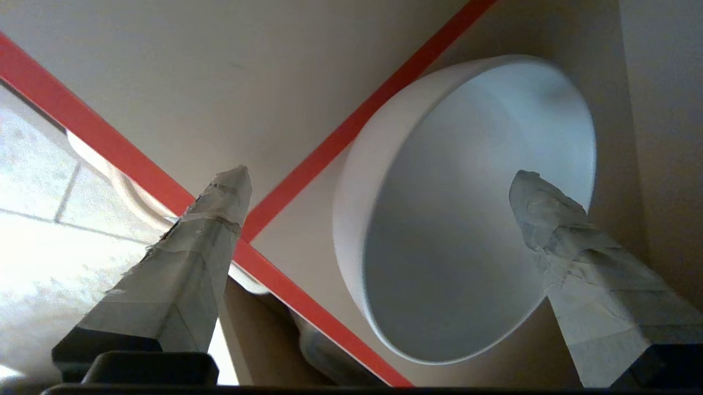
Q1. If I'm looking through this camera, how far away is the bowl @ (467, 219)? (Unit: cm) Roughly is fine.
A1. 17

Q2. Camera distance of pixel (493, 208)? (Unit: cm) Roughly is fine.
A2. 17

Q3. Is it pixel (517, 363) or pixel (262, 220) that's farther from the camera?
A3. pixel (517, 363)

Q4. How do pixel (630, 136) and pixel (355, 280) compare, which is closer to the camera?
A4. pixel (355, 280)

